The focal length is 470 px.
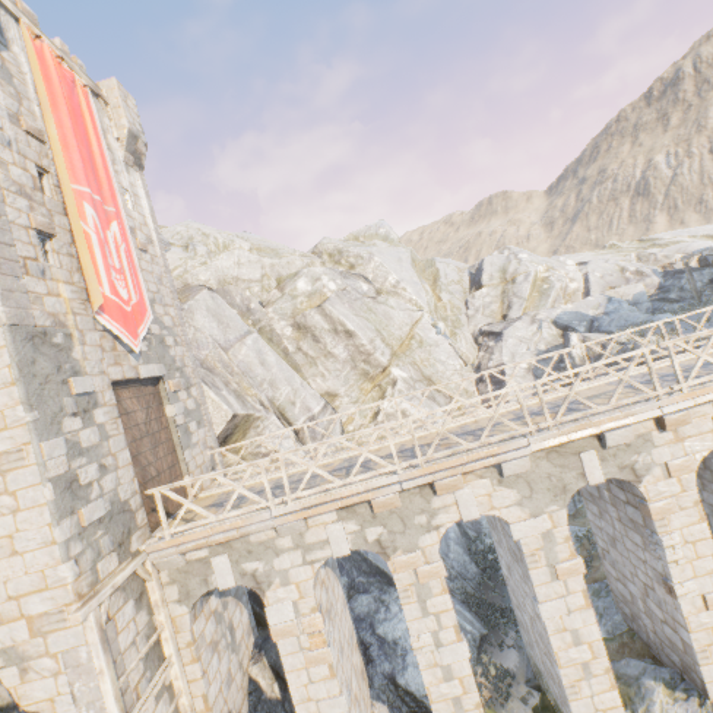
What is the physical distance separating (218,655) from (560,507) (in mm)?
9203

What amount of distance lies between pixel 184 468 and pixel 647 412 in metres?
12.6

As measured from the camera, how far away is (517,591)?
13280 millimetres

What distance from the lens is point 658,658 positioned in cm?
1307

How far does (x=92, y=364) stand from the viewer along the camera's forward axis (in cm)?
1097

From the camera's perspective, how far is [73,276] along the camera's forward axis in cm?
1111

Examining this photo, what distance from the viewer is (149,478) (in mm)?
12584

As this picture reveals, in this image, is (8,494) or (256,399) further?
(256,399)

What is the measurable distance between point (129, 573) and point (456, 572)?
46.5 ft

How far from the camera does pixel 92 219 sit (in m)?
12.2

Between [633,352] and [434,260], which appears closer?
[633,352]

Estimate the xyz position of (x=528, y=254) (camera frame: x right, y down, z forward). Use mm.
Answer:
(12591, -7575, 34336)

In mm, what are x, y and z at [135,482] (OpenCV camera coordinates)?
(-5411, 3045, 11465)

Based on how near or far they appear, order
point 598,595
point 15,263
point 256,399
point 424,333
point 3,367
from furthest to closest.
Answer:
point 424,333
point 256,399
point 598,595
point 15,263
point 3,367

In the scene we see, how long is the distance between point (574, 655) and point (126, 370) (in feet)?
42.2

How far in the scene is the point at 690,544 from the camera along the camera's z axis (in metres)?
10.9

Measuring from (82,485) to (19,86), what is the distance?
31.8 feet

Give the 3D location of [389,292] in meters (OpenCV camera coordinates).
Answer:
(2.17, -4.37, 31.33)

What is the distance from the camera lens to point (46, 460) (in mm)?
8701

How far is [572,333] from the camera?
79.1ft

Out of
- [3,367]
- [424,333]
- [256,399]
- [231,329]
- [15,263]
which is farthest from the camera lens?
[424,333]

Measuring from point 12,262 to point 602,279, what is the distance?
3402 cm

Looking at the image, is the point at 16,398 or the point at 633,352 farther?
the point at 633,352
